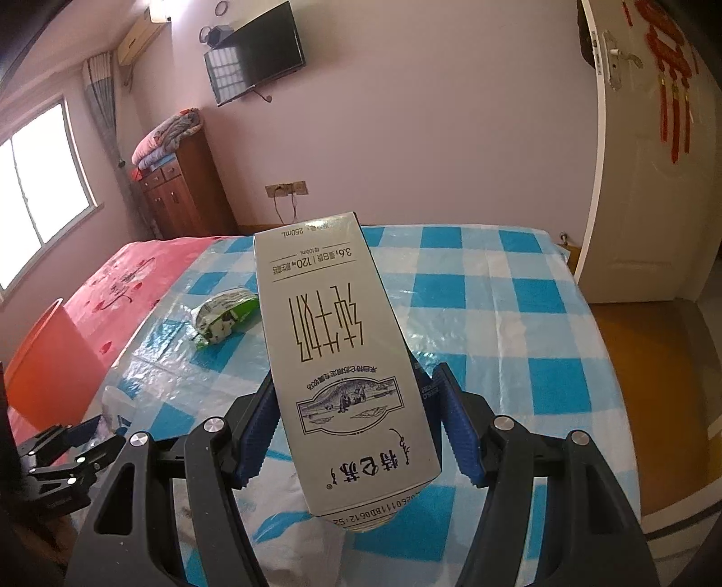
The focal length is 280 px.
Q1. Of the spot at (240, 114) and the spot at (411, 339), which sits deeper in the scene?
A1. The spot at (240, 114)

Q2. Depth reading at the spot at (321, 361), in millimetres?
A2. About 102 millimetres

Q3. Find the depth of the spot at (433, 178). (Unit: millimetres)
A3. About 1260 millimetres

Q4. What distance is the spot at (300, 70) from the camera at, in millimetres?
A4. About 1063 millimetres

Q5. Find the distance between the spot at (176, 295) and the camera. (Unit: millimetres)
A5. About 375 millimetres

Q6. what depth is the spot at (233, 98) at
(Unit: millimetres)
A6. About 1221 millimetres

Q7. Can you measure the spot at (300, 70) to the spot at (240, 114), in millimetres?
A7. About 554 millimetres

